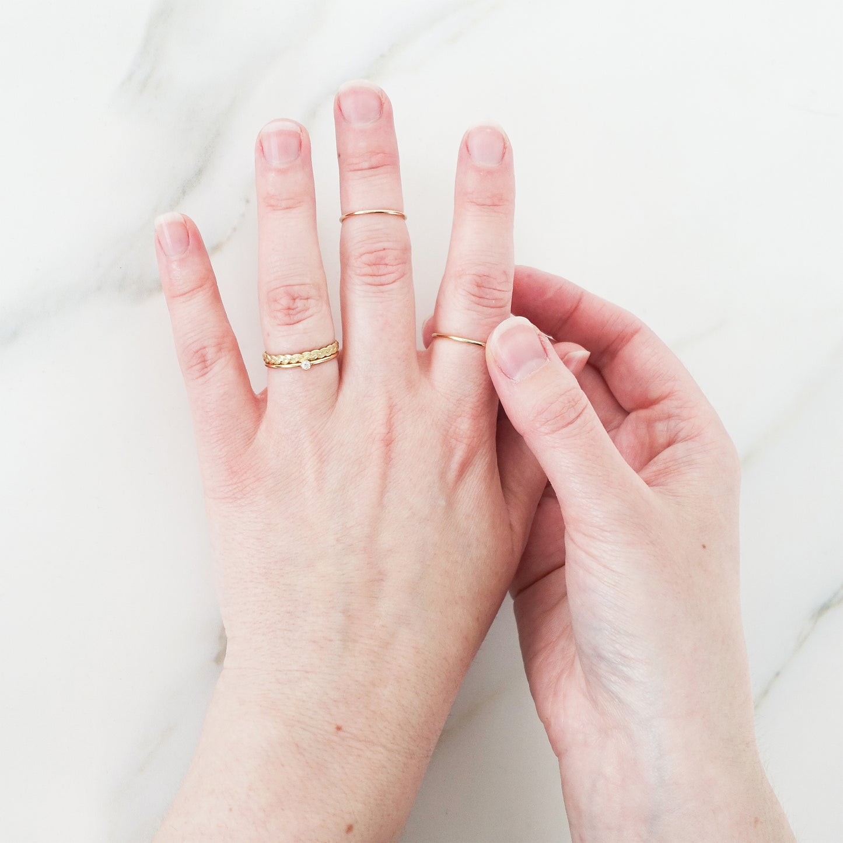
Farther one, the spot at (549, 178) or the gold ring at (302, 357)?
The spot at (549, 178).
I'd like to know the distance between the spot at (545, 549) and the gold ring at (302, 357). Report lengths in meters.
Around 0.088 metres.
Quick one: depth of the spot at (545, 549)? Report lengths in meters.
Around 0.288 metres.
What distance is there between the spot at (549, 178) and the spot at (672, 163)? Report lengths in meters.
Around 0.039 metres.
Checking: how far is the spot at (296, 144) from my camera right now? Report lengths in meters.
Around 0.260 metres.
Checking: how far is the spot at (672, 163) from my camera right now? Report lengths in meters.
Around 0.310 metres.
